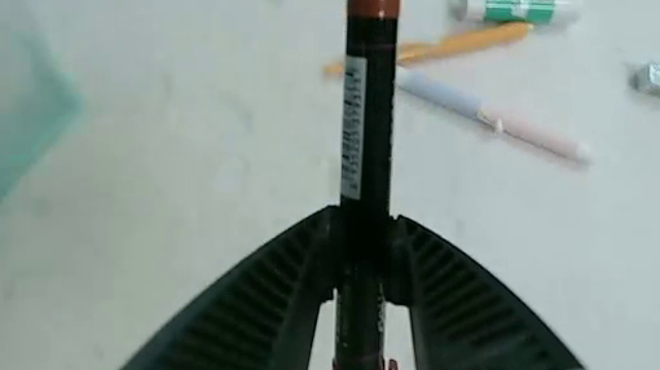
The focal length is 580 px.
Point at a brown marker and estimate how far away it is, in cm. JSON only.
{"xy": [372, 18], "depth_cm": 10.9}
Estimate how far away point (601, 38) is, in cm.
40.6
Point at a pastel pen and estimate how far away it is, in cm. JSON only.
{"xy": [493, 117], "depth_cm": 36.4}
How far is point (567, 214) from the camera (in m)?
0.354
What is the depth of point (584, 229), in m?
0.352
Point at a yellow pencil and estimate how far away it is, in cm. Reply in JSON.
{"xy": [449, 48], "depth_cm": 37.7}
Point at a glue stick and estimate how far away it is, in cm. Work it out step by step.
Pixel: (514, 5)
Edge pixels: (448, 4), (577, 9)
Span in the image = √((577 - 448)² + (9 - 4)²) = 129 px
Physical span ≈ 8.7 cm
Distance = focal length × physical span / span in the image = 580 × 8.7 / 129 = 39.1 cm
